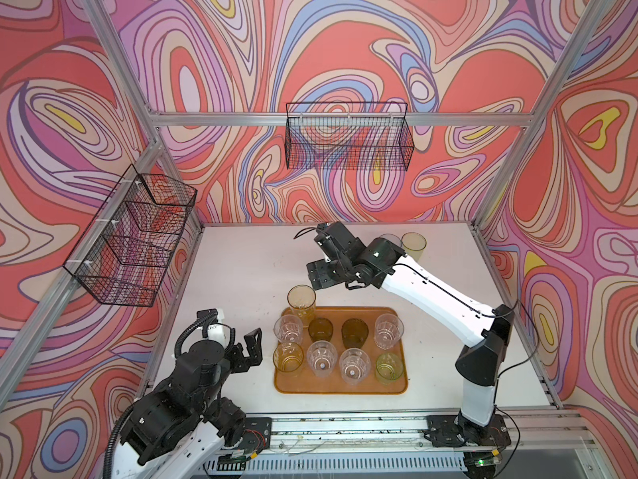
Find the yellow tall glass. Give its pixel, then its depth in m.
(300, 297), 0.841 m
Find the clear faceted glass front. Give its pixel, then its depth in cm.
(321, 355), 87.0 cm
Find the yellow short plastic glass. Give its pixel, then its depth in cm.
(288, 357), 87.0 cm
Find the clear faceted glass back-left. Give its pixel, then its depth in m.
(289, 328), 0.912 m
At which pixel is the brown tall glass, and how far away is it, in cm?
(354, 331), 85.6 cm
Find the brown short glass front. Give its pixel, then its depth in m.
(319, 328), 0.858 m
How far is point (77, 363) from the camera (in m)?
0.663
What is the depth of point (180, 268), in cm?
113.0
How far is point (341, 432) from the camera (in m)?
0.765
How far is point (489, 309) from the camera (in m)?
0.477
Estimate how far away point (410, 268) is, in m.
0.491
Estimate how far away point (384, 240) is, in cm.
54.4
